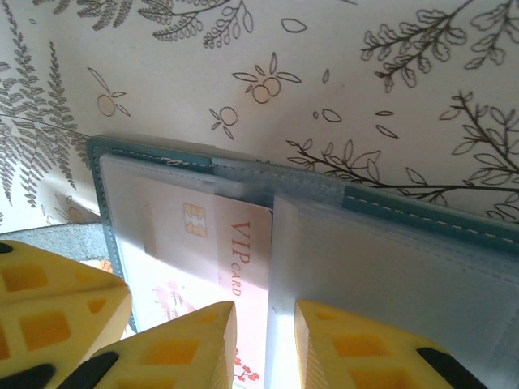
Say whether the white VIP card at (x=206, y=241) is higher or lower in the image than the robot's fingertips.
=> Higher
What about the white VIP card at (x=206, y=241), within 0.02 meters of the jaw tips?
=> No
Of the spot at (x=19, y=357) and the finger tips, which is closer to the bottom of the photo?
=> The spot at (x=19, y=357)
